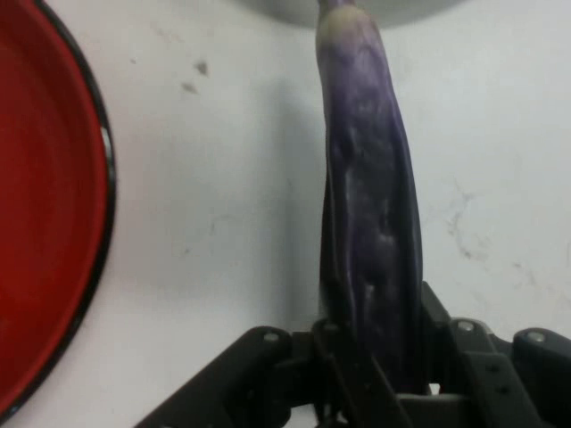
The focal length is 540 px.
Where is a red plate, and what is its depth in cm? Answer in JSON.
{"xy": [45, 205], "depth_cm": 25.3}
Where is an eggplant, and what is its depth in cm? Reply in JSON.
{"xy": [370, 224], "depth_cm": 16.1}
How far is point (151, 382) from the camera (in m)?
0.249
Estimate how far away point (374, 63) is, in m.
0.171
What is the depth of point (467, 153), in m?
0.261
